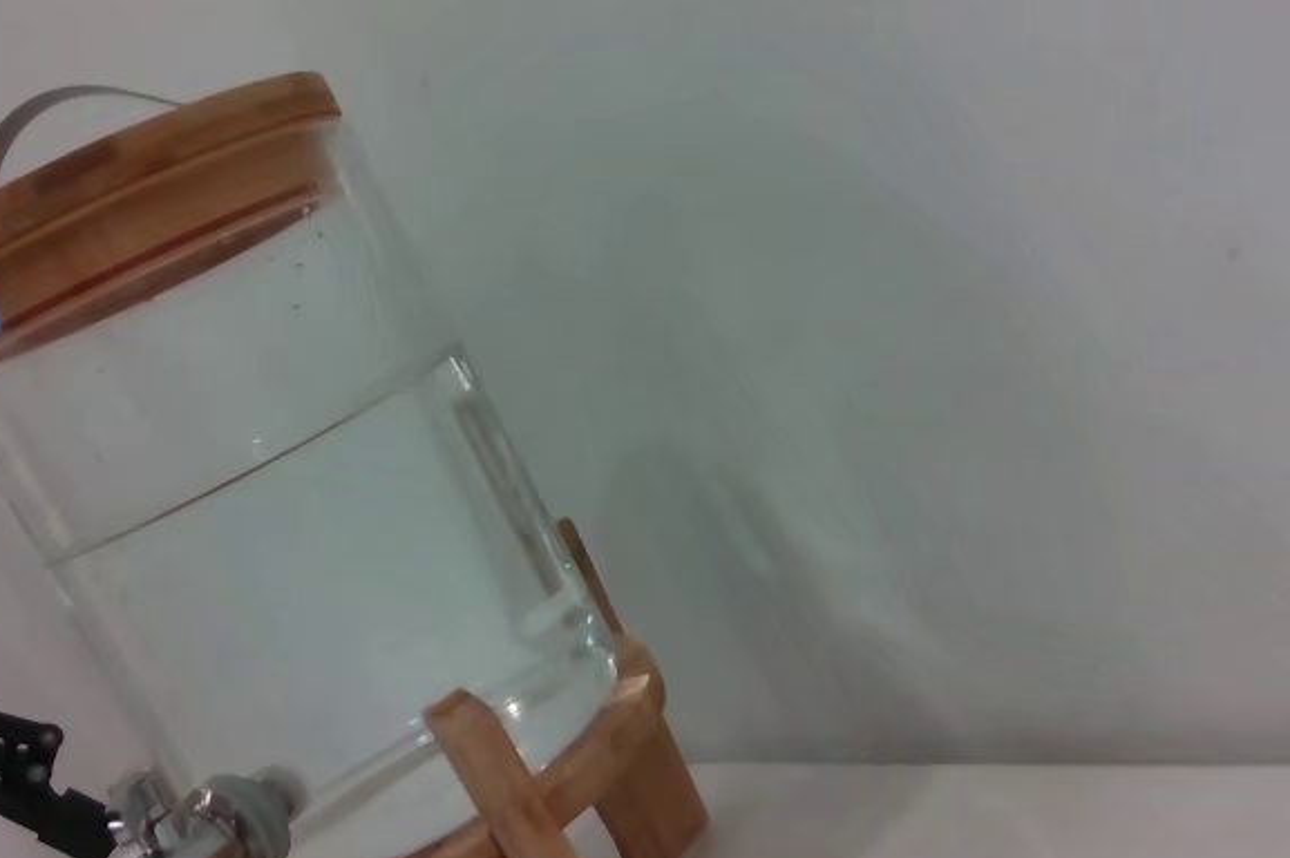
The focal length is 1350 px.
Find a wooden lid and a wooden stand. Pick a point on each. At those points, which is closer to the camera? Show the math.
Wooden lid: at (175, 193), depth ≈ 36.8 cm
Wooden stand: at (615, 760), depth ≈ 41.8 cm
Compare the depths: 36.8 < 41.8
Closer: wooden lid
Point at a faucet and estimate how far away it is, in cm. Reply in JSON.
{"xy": [209, 841], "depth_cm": 39.6}
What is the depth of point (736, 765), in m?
0.605
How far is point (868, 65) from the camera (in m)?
0.415
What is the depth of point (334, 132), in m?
0.425
